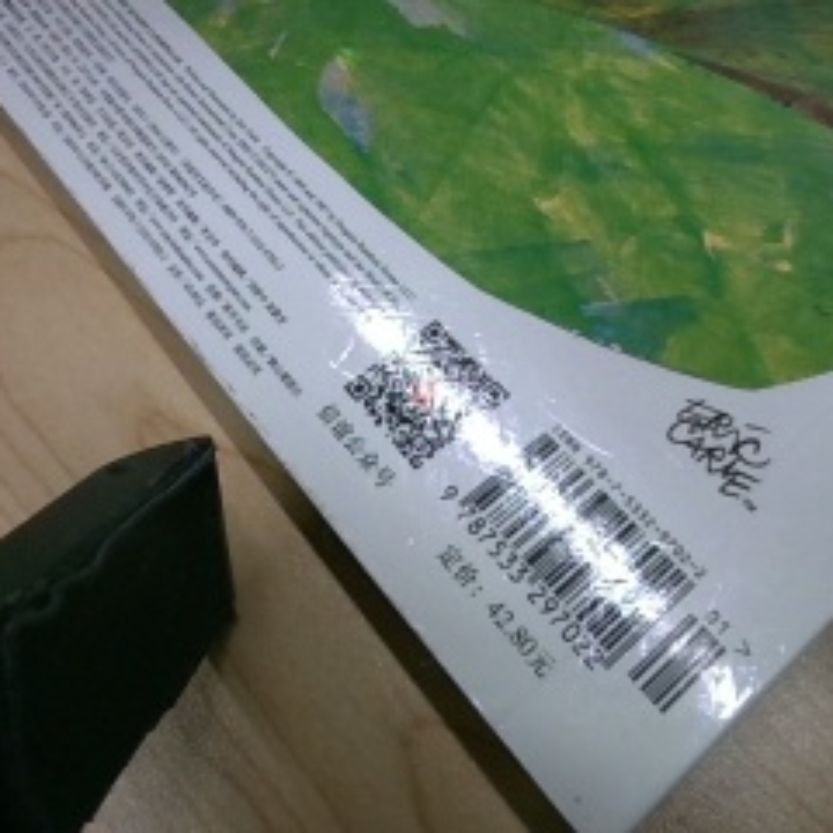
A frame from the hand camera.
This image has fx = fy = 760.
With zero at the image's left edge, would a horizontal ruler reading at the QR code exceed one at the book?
no
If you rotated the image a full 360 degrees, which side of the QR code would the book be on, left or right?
right
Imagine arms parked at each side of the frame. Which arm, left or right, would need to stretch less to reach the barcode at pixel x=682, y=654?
right
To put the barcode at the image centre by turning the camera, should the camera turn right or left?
right
